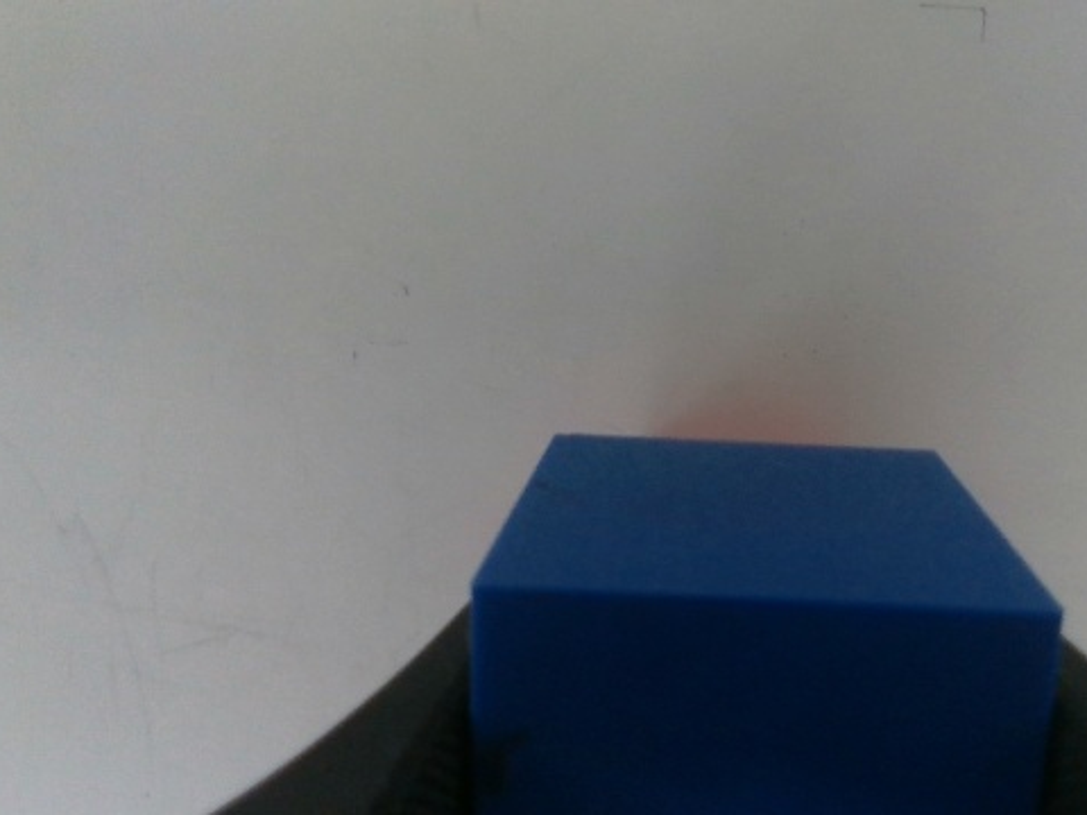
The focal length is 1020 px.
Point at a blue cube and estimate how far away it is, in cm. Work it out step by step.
Location: (764, 623)
Edge pixels: (474, 624), (1058, 624)
Span in pixels = 1058 - 474 = 584 px
Real span ≈ 5.6 cm
Depth = focal length * real span / span in pixels = 1020 * 5.6 / 584 = 9.8 cm
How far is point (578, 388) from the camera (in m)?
0.233
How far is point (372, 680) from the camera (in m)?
0.242
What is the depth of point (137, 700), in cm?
24.5
